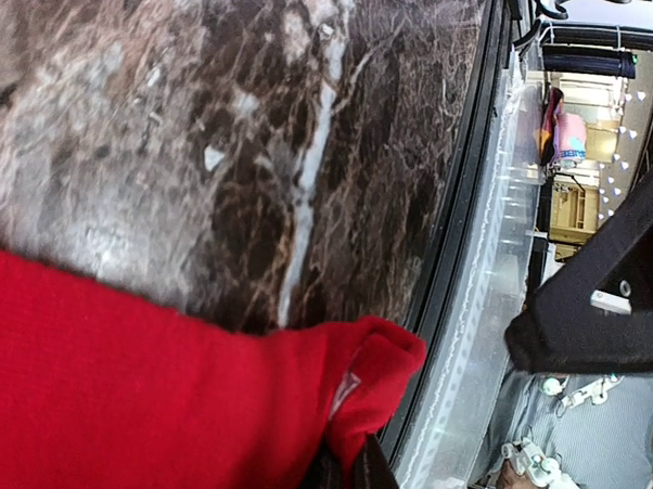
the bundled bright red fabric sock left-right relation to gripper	left
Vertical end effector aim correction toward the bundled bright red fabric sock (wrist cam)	up
